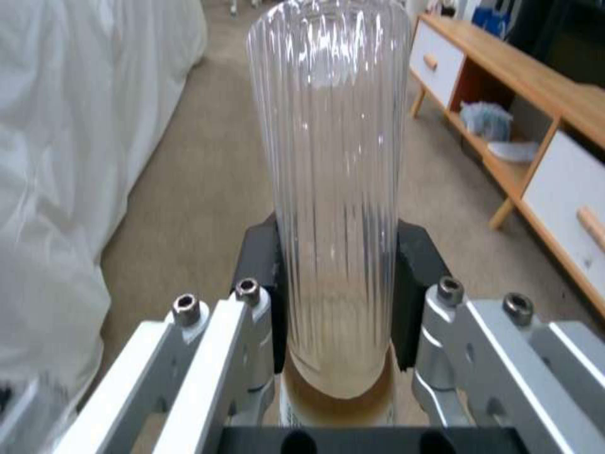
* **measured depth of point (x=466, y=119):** 125 cm
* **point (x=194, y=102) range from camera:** 143 cm
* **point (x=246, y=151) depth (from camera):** 124 cm
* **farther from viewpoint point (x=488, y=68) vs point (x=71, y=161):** point (x=488, y=68)
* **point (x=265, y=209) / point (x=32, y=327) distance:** 64 cm
